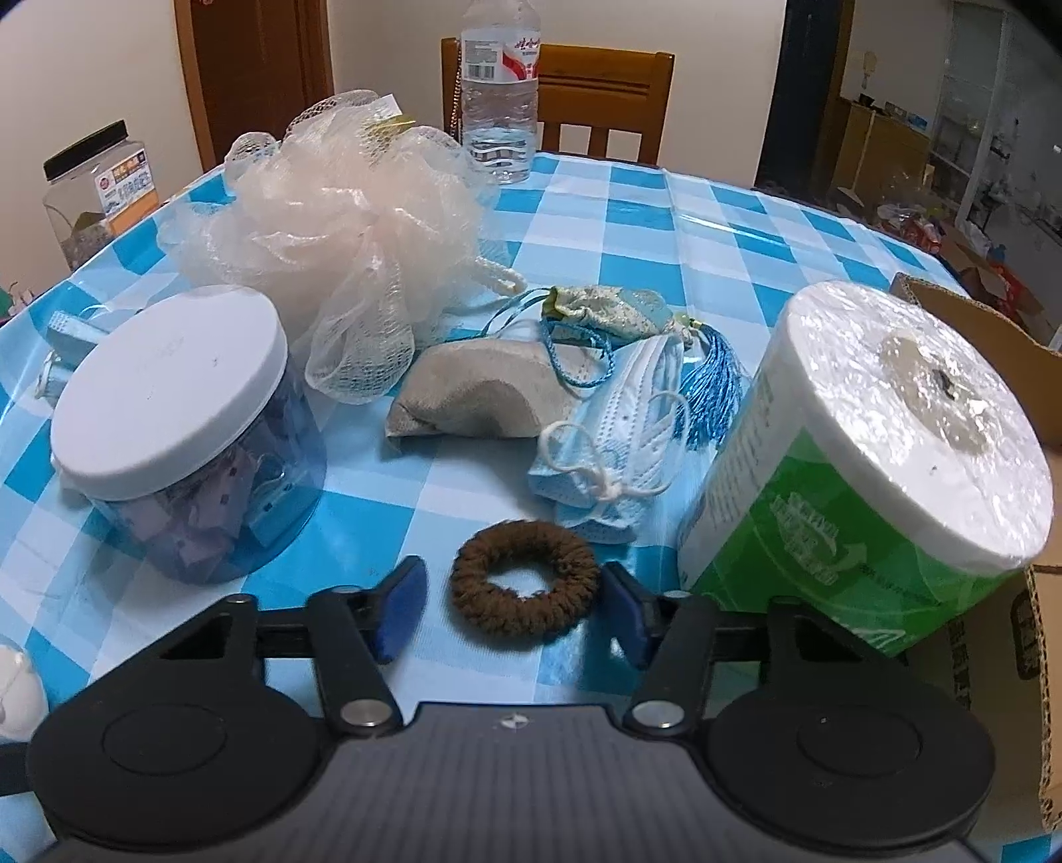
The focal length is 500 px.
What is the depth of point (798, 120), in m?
2.607
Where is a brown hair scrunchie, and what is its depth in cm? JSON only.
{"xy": [496, 609], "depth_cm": 14.7}
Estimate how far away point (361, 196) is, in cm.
16.5
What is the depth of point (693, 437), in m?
0.210
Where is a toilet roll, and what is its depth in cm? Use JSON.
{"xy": [879, 480], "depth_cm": 7.6}
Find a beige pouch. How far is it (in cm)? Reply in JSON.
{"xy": [477, 388], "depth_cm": 18.9}
